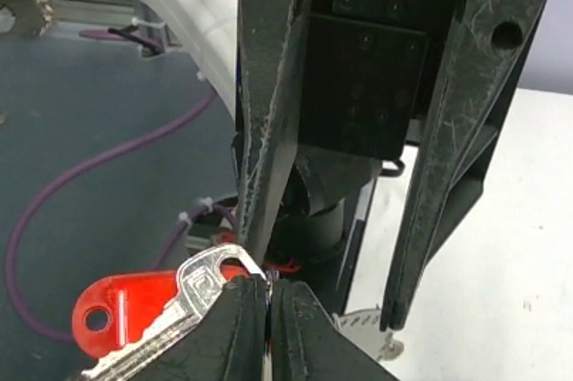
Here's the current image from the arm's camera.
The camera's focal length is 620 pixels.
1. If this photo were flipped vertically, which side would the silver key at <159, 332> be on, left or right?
left
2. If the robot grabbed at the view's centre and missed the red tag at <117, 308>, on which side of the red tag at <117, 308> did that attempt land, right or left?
right
